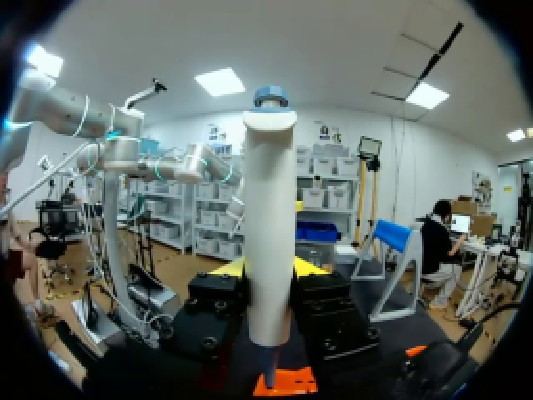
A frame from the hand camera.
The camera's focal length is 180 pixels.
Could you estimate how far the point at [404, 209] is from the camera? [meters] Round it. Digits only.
2.3
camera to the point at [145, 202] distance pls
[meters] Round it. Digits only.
2.8
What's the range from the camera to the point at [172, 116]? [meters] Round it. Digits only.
3.2
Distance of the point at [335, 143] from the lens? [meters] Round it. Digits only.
2.6
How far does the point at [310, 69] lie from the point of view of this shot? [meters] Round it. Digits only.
1.7
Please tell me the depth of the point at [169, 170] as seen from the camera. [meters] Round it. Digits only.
0.8
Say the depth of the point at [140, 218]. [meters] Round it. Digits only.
1.4
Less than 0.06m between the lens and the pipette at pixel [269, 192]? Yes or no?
no
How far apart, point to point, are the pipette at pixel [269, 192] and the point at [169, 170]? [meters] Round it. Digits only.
0.8
